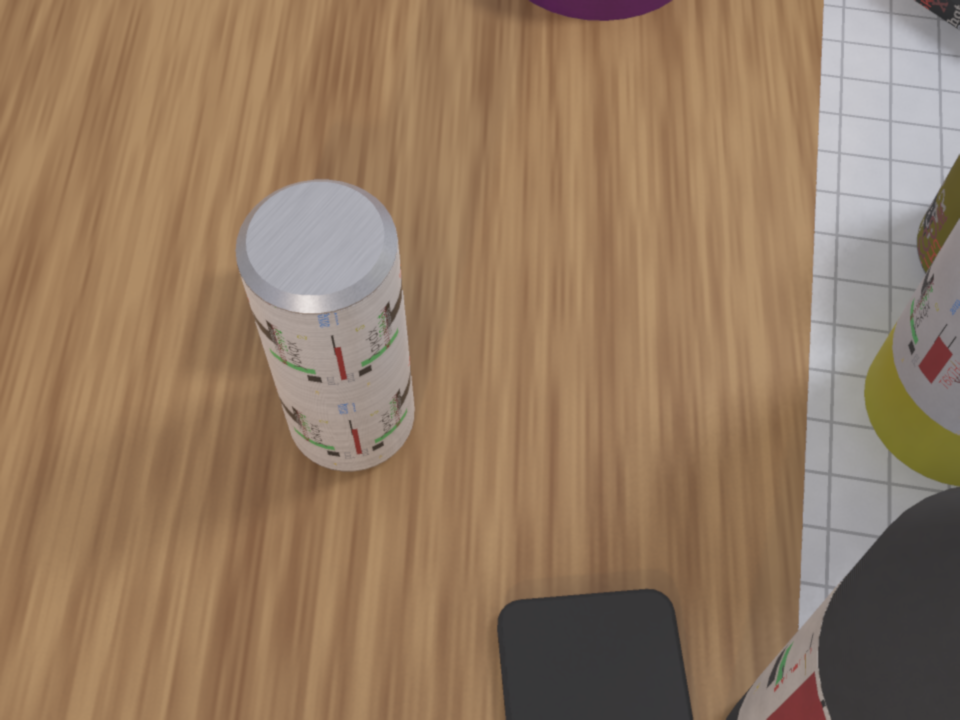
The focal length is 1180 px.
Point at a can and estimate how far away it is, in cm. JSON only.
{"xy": [331, 319], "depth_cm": 38.0}
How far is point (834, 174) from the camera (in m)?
0.565
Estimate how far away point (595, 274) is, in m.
0.538
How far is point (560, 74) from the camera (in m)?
0.595
